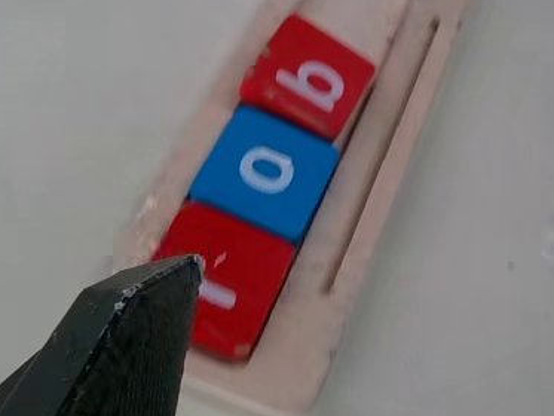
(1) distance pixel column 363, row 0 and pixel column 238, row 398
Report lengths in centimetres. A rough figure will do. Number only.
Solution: 13
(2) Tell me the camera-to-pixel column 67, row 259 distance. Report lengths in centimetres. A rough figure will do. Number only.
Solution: 15
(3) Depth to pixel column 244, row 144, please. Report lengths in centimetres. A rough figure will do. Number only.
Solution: 16
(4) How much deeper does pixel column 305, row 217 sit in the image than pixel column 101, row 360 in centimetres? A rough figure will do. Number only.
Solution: 9
